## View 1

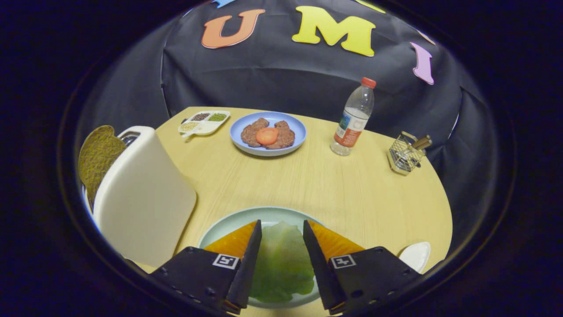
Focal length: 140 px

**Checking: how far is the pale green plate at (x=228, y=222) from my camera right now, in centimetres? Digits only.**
17.8

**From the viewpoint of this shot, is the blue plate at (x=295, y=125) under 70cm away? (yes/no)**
Yes.

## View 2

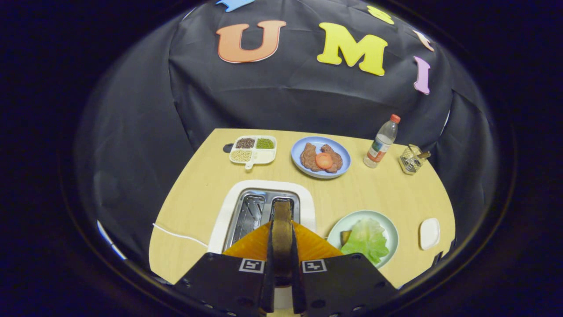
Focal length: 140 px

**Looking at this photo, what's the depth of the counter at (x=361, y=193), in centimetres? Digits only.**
37.6

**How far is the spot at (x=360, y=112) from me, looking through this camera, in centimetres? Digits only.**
62.5

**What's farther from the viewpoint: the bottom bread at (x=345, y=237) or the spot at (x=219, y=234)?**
bottom bread at (x=345, y=237)

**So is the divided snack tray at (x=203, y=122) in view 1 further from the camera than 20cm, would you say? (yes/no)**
Yes.

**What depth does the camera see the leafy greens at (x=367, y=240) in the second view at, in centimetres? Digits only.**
23.9

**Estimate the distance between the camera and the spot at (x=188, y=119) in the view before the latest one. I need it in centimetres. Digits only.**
40.2

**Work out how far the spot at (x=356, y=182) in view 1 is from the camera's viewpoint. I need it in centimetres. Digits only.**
29.4

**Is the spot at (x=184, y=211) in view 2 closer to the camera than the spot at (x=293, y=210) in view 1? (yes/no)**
No.

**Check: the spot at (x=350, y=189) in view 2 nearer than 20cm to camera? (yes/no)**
No.

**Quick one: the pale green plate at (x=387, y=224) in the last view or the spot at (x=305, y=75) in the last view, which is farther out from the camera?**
spot at (x=305, y=75) in the last view

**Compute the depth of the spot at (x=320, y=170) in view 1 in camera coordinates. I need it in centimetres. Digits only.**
31.4

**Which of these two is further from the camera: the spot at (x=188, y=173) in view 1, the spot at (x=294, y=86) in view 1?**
spot at (x=294, y=86) in view 1

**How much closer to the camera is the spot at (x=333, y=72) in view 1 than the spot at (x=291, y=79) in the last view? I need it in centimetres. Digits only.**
8.3

